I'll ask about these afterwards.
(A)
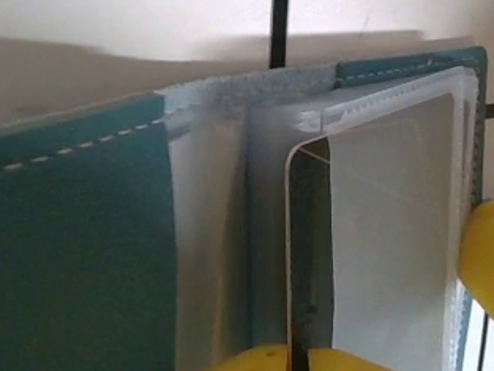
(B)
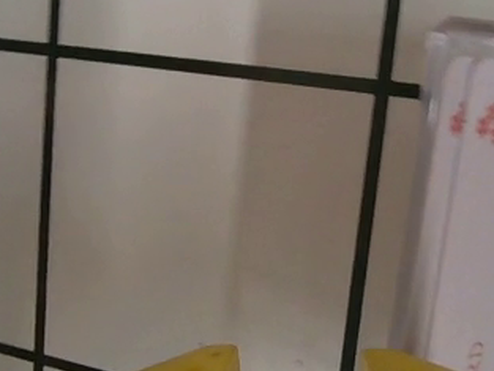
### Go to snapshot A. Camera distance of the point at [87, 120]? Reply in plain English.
That's 71 mm.

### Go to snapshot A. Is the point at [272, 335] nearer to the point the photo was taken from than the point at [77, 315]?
No

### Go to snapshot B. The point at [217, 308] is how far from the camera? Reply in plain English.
Close to 186 mm.

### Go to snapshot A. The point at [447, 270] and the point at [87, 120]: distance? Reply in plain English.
Close to 103 mm.

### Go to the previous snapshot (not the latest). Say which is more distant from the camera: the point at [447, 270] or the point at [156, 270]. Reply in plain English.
Looks like the point at [447, 270].

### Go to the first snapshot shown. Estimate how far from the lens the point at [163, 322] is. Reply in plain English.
The camera is 85 mm from the point at [163, 322].

